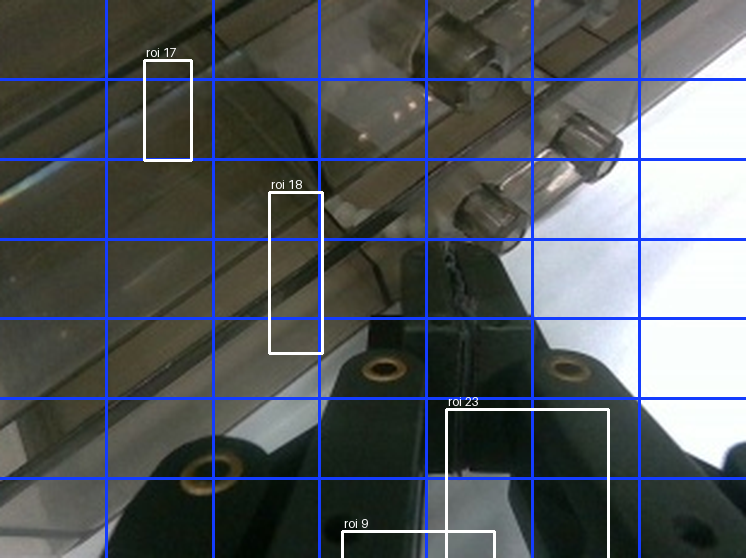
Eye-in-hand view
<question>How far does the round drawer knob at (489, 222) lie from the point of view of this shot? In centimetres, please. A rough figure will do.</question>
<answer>about 9 centimetres</answer>
